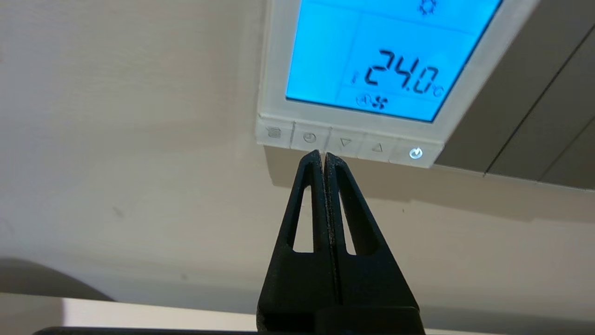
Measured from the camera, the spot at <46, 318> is 22.5 cm away.
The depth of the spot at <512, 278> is 25.7 cm.
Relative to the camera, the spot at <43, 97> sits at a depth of 14.4 cm.
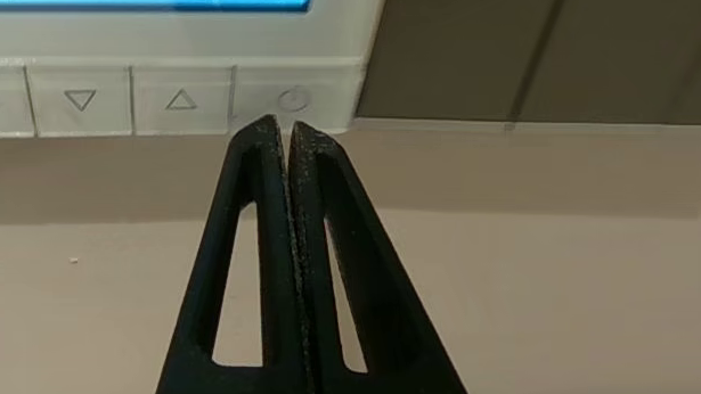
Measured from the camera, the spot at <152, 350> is 20.9 cm away.
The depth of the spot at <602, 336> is 24.9 cm.
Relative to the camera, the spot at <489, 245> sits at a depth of 19.8 cm.
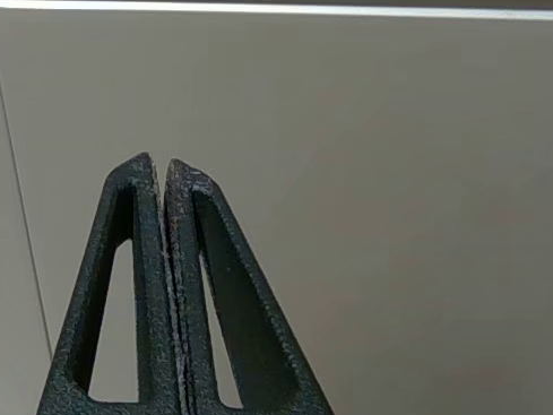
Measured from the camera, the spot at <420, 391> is 46.6 cm away.
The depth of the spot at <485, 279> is 39.4 cm.
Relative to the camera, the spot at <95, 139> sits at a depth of 31.8 cm.
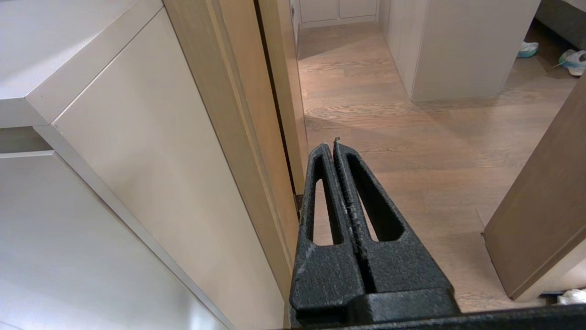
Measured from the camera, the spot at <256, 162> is 42.1 cm away.
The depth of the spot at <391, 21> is 174.6 cm.
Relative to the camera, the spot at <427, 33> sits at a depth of 122.2 cm.
